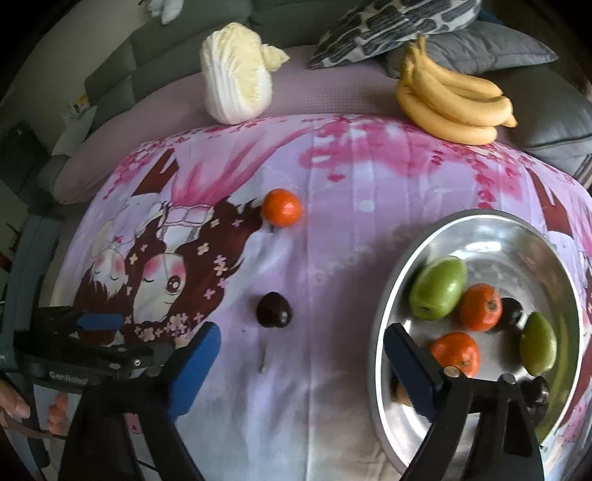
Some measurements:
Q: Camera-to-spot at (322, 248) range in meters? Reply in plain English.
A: 0.193 m from the camera.
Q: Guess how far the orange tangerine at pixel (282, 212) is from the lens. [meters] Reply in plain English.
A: Its depth is about 0.193 m.
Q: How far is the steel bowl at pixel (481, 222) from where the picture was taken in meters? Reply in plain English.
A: Its depth is about 0.147 m.
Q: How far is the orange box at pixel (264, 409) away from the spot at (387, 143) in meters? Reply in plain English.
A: The camera can't see the orange box from here.
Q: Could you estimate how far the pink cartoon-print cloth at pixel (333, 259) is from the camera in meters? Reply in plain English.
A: 0.188 m, roughly.
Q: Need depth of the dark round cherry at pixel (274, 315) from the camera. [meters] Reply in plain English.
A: It's about 0.165 m away.
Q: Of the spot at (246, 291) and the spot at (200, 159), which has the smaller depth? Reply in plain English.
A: The spot at (246, 291), I think.
